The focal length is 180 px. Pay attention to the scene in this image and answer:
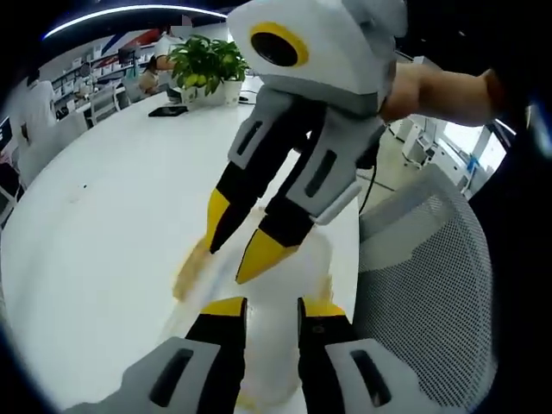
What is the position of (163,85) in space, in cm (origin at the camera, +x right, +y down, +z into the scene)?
(-94.7, -110.5, 106.6)

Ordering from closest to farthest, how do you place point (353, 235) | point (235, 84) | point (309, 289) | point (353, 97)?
point (353, 97), point (309, 289), point (353, 235), point (235, 84)

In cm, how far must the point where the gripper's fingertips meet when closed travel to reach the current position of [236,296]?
8.9

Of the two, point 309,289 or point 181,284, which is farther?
point 309,289

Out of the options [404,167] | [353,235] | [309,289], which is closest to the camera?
[309,289]

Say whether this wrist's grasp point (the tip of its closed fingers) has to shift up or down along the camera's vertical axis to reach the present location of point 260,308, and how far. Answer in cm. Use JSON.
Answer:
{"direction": "down", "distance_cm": 5.6}

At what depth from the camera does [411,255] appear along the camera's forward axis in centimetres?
19.8

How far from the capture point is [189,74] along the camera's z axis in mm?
472

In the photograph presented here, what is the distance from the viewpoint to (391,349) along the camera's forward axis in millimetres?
134

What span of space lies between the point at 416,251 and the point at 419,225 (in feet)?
0.124

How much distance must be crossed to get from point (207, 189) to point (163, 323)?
22.2 cm

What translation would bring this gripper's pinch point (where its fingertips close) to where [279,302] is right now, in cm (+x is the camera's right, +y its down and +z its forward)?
(1.0, 5.2, 6.9)

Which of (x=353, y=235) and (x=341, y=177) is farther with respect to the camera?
(x=353, y=235)

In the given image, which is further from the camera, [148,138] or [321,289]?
[148,138]

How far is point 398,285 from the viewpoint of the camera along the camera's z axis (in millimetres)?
194

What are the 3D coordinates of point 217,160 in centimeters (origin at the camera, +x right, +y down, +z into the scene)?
(-11.5, -11.0, 35.8)

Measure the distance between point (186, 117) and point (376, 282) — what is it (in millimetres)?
700

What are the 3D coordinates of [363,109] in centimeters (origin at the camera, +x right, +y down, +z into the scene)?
(4.3, -4.9, 6.8)

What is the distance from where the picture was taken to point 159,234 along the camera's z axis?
0.738 ft

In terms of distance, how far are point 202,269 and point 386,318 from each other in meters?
0.247

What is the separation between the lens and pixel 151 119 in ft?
1.679

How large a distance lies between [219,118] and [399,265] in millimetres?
617

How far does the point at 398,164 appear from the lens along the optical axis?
8.113ft

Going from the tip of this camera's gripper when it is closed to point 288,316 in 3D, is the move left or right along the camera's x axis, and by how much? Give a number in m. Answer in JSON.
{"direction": "right", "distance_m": 0.020}

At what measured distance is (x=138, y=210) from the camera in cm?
24.3

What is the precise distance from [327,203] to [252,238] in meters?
0.048

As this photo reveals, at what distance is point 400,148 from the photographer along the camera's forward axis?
310.4cm
